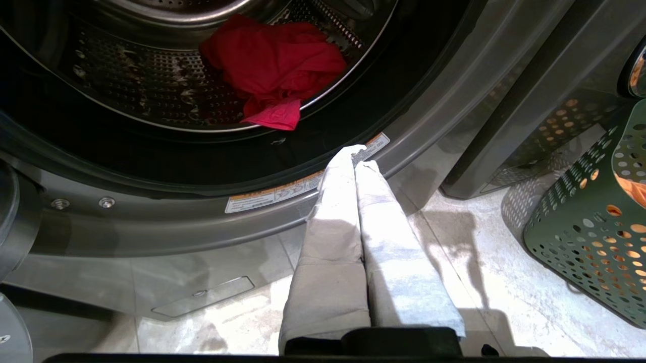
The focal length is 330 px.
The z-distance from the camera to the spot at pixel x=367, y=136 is 39.8 cm.
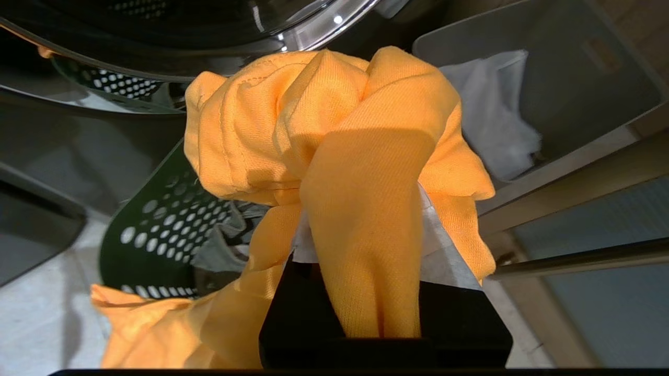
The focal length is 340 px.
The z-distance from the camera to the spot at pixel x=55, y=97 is 29.3 cm.
